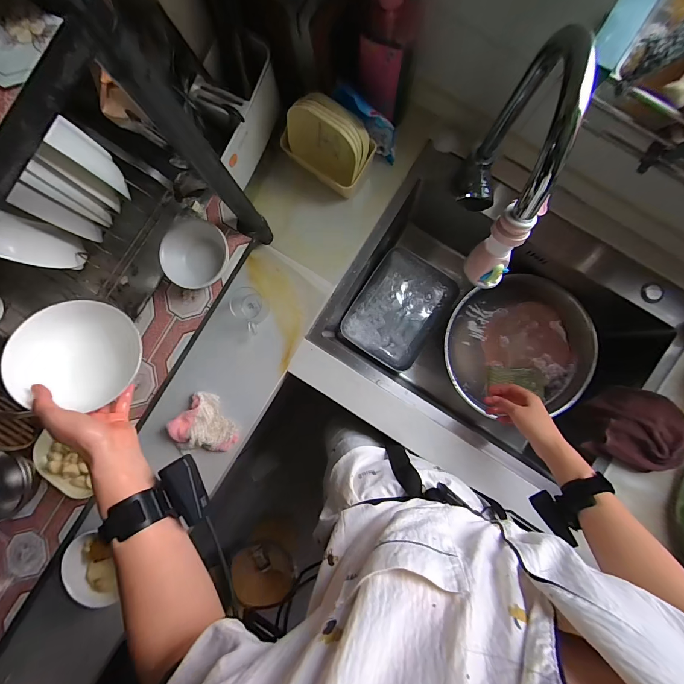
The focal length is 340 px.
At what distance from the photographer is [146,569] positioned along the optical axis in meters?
0.332

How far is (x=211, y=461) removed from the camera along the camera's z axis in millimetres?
656

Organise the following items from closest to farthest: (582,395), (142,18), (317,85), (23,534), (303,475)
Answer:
(142,18) < (317,85) < (23,534) < (582,395) < (303,475)

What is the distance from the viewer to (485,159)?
21.57 inches

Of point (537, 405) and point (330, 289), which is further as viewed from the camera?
point (330, 289)

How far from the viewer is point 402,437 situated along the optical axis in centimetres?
63.0

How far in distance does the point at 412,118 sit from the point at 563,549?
71.9 cm

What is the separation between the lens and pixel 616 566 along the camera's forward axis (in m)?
0.397

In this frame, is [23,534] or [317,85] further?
[23,534]

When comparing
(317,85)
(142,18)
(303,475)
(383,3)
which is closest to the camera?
(142,18)

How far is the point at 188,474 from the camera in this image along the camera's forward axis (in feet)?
1.204

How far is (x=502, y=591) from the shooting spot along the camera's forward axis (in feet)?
0.773

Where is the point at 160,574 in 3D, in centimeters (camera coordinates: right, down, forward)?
(-18.2, 23.3, 33.7)

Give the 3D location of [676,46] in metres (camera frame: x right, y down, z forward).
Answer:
(0.346, -0.306, 0.348)

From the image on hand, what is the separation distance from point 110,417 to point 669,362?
91.7cm

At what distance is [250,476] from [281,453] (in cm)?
15.7

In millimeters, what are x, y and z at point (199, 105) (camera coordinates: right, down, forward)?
(-215, -357, 509)

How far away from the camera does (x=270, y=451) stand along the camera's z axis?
1358mm

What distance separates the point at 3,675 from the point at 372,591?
3.049 feet

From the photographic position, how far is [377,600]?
0.212 metres

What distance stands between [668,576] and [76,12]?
27.01 inches

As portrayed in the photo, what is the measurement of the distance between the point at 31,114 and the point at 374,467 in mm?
529
